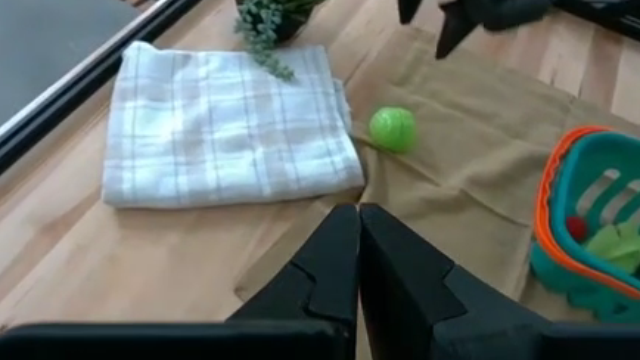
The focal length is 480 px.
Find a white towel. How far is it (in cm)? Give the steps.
Position in the image: (227, 137)
Edge pixels: (108, 125), (350, 125)
Size in the image = 350 - 108 = 242 px
True size ≈ 24.9 cm
Distance = focal length * true size / size in the image = 480 * 24.9 / 242 = 49.4 cm
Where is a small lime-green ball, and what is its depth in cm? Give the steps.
Position in the image: (392, 127)
Edge pixels: (371, 123), (417, 134)
Size in the image = sqrt((417 - 371)^2 + (134 - 123)^2) = 47 px
True size ≈ 5.0 cm
Distance = focal length * true size / size in the image = 480 * 5.0 / 47 = 51.1 cm
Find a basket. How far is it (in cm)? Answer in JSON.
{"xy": [618, 179], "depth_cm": 48.4}
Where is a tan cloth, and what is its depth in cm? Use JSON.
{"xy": [457, 189], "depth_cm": 50.7}
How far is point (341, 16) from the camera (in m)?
0.659
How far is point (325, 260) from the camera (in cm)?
7.5
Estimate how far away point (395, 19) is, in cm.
67.0
